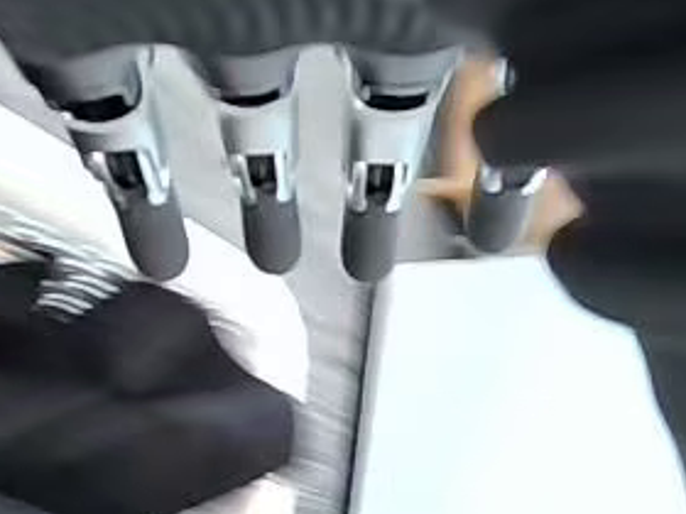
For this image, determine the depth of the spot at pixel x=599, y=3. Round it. The spot at pixel x=599, y=3 appears at a camera distance of 6 centimetres.
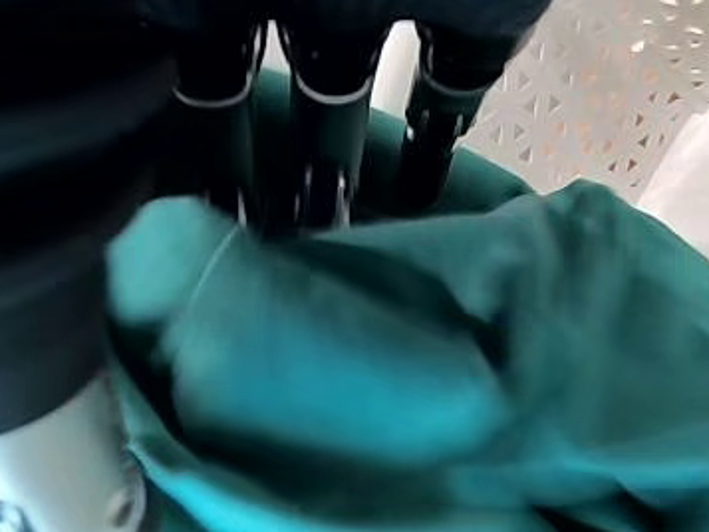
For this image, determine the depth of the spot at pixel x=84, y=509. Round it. The spot at pixel x=84, y=509 appears at a camera distance of 8 centimetres.
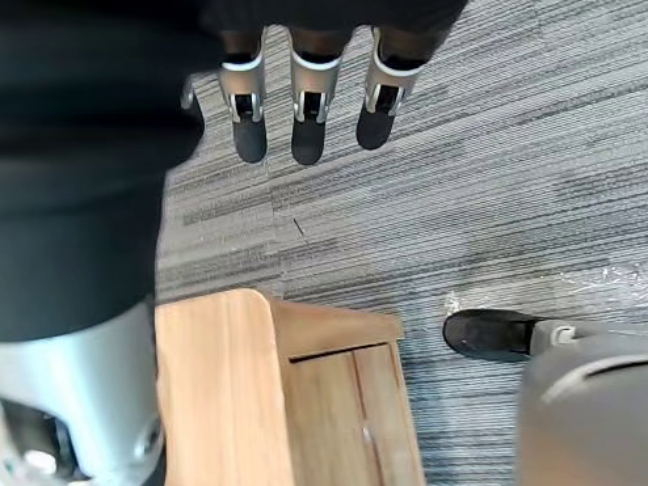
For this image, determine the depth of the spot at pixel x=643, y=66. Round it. The spot at pixel x=643, y=66 appears at a camera distance of 60 centimetres.
